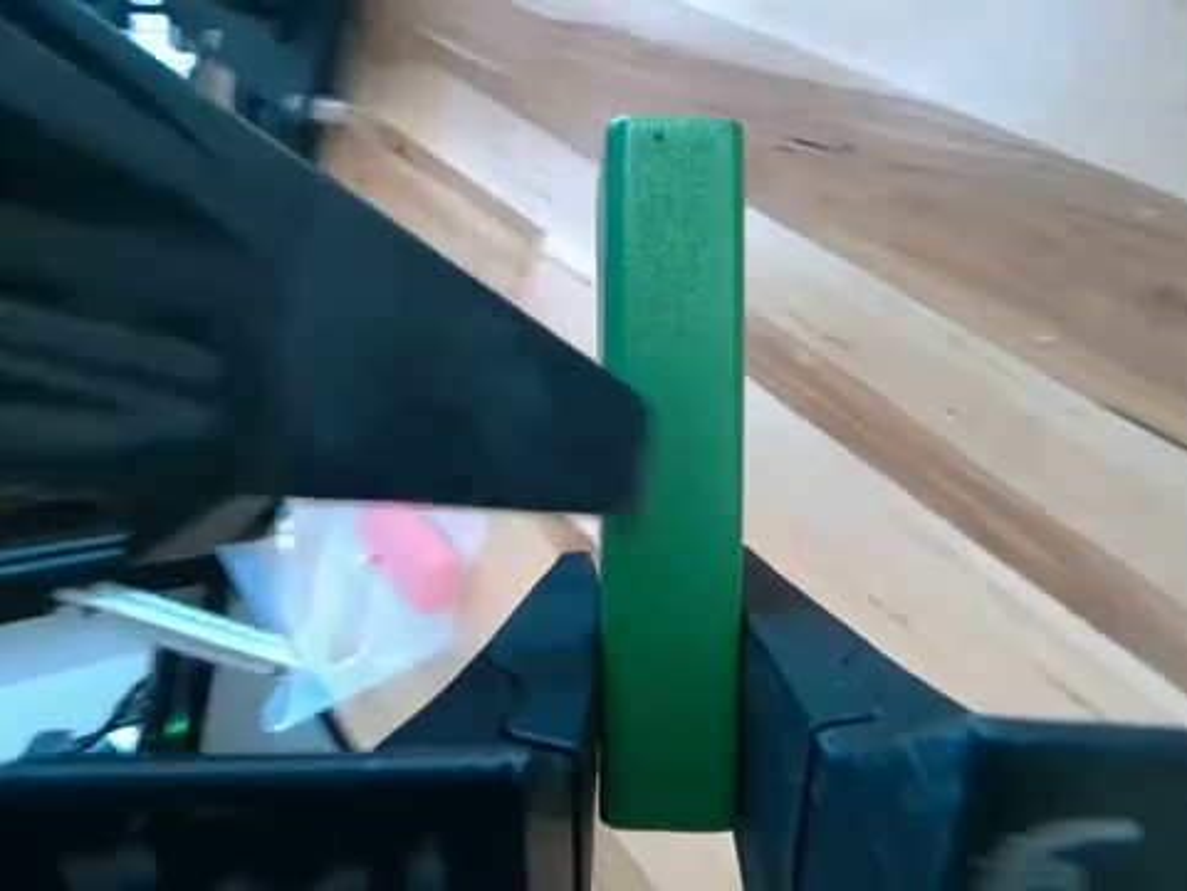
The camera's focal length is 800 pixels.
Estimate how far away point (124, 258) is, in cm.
6.7
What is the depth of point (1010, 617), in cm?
20.0
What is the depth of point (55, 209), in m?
0.067
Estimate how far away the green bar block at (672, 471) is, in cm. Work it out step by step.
Physical size ~ 7.4 cm
Endpoints: (672, 117), (672, 830)
Apparent size = 830 - 117 = 713 px
Depth = focal length * physical size / apparent size = 800 * 7.4 / 713 = 8.3 cm
